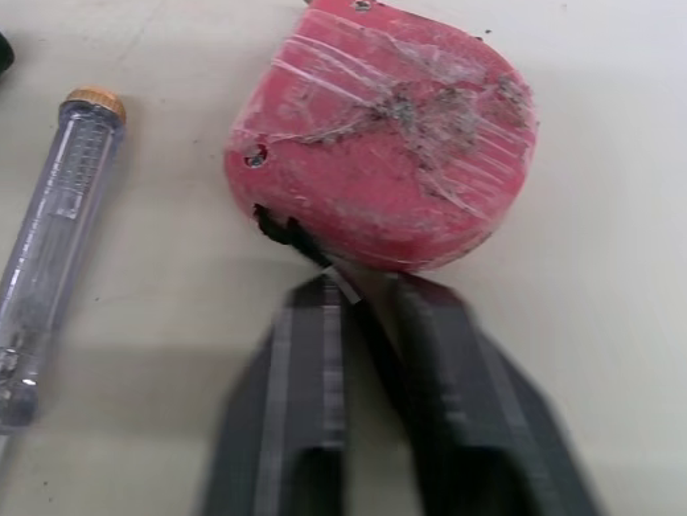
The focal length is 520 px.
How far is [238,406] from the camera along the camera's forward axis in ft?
0.21

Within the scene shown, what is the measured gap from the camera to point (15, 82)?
116 mm

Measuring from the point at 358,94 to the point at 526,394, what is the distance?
6.0cm

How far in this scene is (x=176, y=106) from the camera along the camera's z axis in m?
0.12

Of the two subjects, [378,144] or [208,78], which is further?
[208,78]

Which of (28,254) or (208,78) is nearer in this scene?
(28,254)

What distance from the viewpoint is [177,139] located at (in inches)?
4.48

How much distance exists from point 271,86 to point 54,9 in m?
0.07

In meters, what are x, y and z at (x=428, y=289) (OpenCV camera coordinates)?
(0.014, 0.005, 0.089)

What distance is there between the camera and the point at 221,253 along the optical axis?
0.339 feet

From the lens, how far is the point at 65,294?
9.5cm

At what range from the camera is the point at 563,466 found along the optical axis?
0.206 ft

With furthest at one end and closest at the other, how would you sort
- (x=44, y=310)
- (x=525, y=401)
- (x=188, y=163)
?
1. (x=188, y=163)
2. (x=44, y=310)
3. (x=525, y=401)

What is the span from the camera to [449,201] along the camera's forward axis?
9.3 centimetres

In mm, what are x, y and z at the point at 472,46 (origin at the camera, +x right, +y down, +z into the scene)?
(26, -43, 108)

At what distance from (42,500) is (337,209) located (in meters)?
0.07
